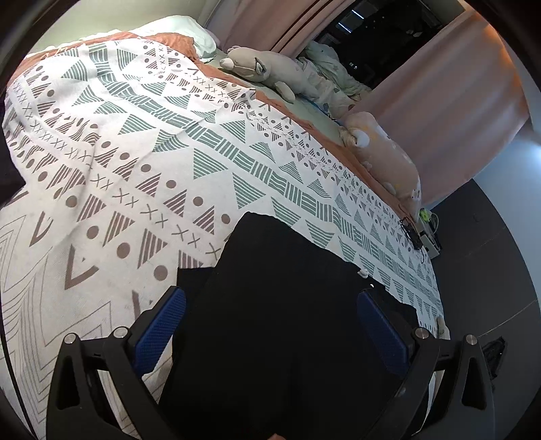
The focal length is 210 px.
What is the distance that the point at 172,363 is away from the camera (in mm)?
135

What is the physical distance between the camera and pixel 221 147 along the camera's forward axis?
36.5 centimetres

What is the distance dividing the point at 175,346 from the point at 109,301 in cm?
7.0

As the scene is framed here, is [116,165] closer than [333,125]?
Yes

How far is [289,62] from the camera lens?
82.6 centimetres

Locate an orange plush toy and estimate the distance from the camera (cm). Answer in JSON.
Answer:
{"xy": [389, 159], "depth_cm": 85.8}

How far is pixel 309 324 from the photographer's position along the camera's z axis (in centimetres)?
23.1

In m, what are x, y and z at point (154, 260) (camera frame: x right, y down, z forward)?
(-0.113, 0.030, 0.184)

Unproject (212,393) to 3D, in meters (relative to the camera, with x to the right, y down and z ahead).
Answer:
(-0.046, 0.136, 0.129)

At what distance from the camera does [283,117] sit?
1.926 feet

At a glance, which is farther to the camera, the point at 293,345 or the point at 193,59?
the point at 193,59

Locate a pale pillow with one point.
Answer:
[202, 42]

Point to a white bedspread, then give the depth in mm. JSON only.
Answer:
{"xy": [142, 142], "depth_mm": 257}

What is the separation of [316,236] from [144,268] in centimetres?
28.9

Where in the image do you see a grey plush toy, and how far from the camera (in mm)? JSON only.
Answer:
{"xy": [271, 69], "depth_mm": 750}

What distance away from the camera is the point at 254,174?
375 mm

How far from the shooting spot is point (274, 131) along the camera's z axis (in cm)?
51.7

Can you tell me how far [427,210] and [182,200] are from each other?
6.376 ft

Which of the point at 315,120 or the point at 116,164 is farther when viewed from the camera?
the point at 315,120

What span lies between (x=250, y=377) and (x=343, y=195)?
501 mm

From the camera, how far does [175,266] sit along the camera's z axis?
7.68 inches
